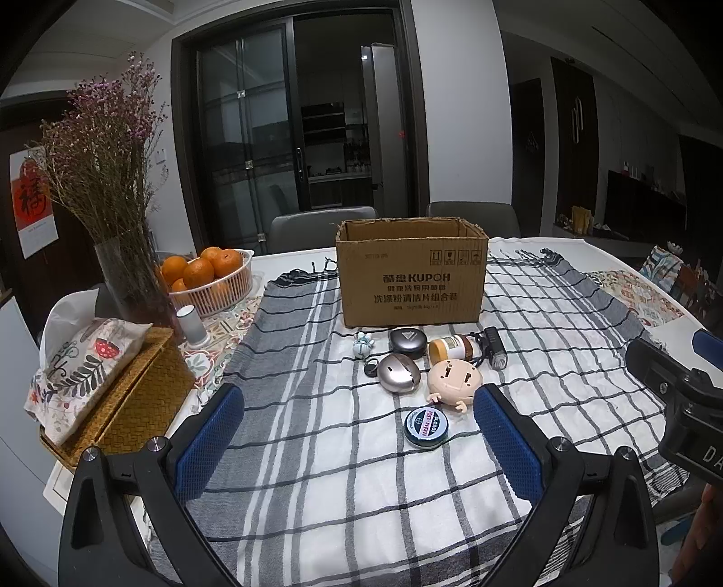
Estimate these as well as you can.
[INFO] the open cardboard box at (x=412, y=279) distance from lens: 410 millimetres.
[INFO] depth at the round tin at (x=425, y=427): 266 millimetres.
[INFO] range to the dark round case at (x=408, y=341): 385 millimetres.
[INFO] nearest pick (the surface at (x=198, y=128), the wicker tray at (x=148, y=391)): The wicker tray at (x=148, y=391).
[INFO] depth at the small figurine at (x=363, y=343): 390 millimetres.
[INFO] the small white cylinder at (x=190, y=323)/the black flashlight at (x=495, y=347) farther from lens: The small white cylinder.
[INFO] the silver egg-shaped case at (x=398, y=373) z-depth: 330 millimetres.
